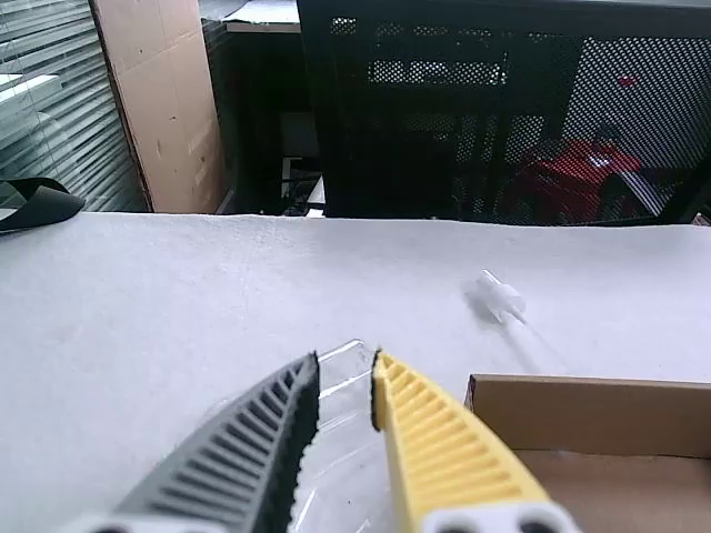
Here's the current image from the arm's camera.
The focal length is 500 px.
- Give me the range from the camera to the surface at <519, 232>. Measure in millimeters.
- 447 millimeters
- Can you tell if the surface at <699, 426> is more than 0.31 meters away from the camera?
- Nope
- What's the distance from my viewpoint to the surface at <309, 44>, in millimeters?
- 471 millimeters
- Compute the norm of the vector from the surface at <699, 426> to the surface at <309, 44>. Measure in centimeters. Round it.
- 42 centimeters
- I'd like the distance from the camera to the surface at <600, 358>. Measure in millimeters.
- 320 millimeters
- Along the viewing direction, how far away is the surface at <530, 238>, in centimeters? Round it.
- 44 centimeters
